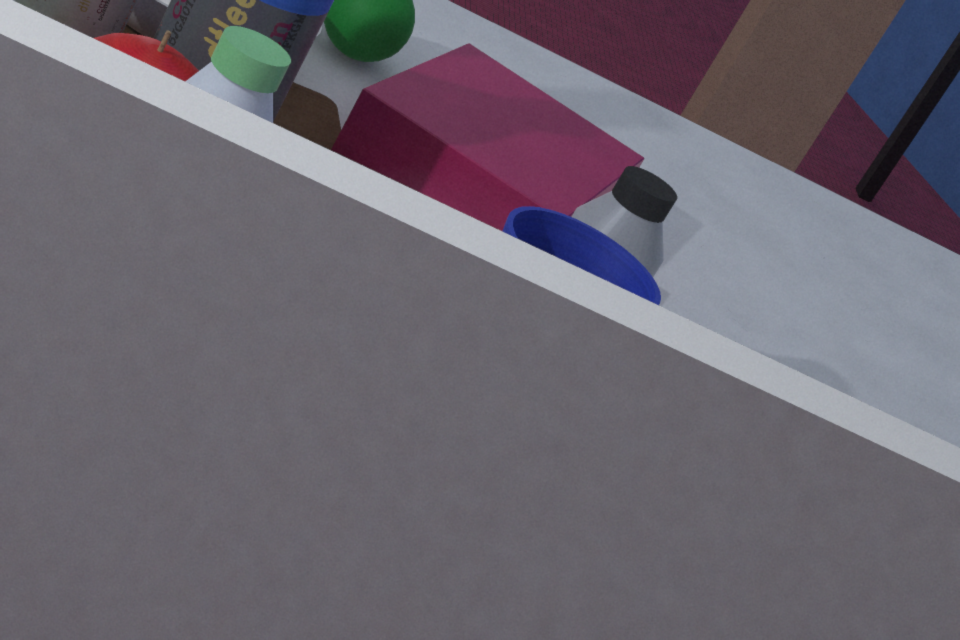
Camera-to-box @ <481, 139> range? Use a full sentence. The box @ <481, 139> has a depth from the camera of 106.0 cm.
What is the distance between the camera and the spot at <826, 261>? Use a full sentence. The camera is separated from the spot at <826, 261> by 131.9 cm.
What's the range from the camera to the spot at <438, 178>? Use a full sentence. The distance between the camera and the spot at <438, 178> comes out to 103.8 cm.
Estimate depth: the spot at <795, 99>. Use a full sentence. The distance from the camera to the spot at <795, 99> is 271.1 cm.
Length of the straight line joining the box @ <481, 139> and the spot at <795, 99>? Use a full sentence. distance from the box @ <481, 139> to the spot at <795, 99> is roughly 172.2 cm
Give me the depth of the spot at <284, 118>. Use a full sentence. The estimated depth of the spot at <284, 118> from the camera is 106.7 cm.
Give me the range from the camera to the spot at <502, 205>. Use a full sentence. In this image, the depth of the spot at <502, 205> is roughly 103.0 cm.
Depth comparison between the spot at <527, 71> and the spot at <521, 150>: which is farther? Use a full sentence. Between the spot at <527, 71> and the spot at <521, 150>, the more distant from the lens is the spot at <527, 71>.
